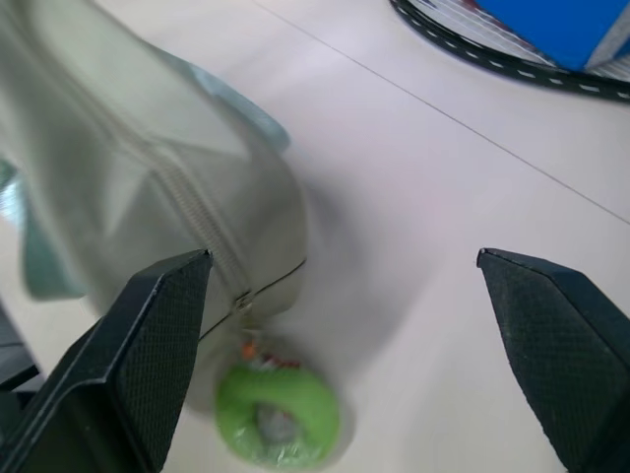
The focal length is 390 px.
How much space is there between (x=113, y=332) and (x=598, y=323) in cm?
7.9

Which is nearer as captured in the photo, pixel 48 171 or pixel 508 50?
pixel 48 171

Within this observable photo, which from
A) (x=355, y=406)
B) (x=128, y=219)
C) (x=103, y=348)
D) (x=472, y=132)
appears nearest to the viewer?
(x=103, y=348)

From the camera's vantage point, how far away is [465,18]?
1.460ft

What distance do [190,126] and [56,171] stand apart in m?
0.050

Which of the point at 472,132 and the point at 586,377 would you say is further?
the point at 472,132

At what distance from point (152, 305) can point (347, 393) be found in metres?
0.169

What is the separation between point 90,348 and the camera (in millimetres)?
61

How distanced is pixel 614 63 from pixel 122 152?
1.551 ft

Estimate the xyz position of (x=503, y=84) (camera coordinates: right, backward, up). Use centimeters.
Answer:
(19.6, -39.1, 15.3)

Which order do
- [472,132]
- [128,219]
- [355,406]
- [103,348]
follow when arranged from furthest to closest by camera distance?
[472,132]
[355,406]
[128,219]
[103,348]

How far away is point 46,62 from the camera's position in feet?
0.530

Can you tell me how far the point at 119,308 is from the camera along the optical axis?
0.068 meters

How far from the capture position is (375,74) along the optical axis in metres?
0.401

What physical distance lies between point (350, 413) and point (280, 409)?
0.038 meters

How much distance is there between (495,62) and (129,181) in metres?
0.399

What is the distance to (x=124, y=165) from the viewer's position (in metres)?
0.136

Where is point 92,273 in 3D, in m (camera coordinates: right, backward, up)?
(-0.067, -0.119, -0.012)

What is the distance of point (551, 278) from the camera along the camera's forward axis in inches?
2.93

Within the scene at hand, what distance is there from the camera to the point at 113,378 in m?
0.056

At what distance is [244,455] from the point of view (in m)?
0.194

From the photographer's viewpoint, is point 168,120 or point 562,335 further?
point 168,120

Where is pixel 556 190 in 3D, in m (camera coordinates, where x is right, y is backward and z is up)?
(0.201, -0.314, 0.037)
